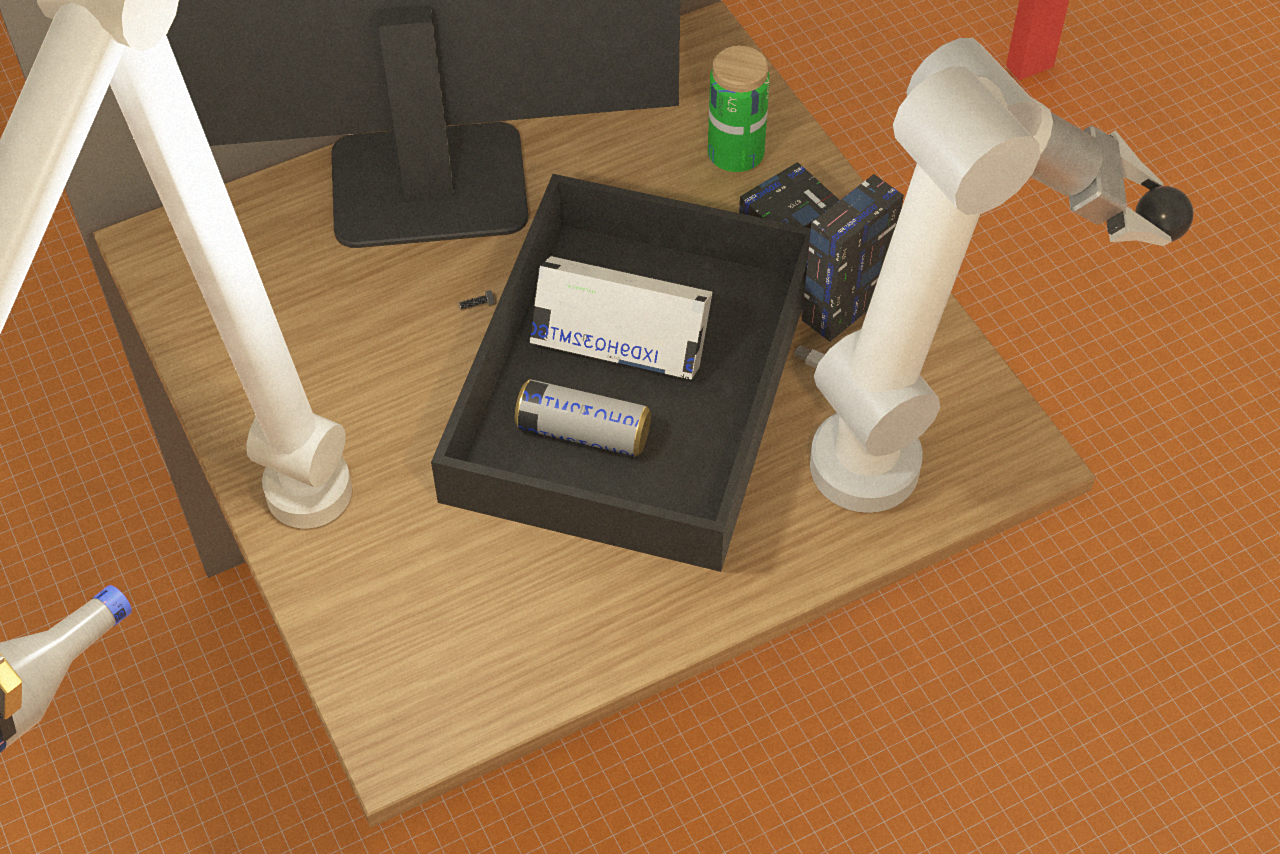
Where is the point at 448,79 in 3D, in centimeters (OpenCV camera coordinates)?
(-20.7, -37.5, 211.0)

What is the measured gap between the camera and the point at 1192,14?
3.54 metres

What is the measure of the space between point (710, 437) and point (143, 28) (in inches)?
33.49

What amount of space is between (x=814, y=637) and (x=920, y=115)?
51.00 inches

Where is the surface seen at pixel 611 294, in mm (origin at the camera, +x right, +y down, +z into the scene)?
(-30, -139, 2047)

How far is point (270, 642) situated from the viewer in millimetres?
2808

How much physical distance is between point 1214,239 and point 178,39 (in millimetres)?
1876

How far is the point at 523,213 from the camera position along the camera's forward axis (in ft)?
7.26

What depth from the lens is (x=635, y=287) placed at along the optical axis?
2.04 m

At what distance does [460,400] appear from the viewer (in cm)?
198.2

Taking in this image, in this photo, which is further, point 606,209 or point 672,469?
point 606,209

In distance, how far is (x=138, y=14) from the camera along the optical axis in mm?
1349

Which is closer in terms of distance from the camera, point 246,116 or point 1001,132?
point 1001,132

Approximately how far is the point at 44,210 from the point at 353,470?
0.71m

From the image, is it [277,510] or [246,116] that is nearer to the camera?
[277,510]

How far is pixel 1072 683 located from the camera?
276.3cm

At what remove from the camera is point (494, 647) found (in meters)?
1.90
